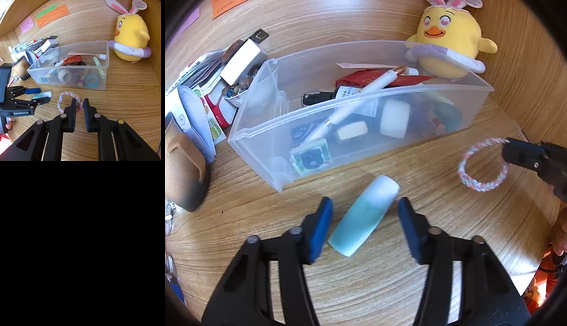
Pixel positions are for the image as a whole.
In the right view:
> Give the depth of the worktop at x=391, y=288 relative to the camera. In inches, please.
About 3.4 in.
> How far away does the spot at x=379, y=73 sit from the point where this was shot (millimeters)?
About 176 mm.
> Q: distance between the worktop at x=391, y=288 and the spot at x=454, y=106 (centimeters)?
About 17.3 cm.
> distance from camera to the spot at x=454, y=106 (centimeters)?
About 13.0 cm.
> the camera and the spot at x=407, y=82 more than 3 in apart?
Yes.
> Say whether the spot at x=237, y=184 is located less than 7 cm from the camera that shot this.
No.
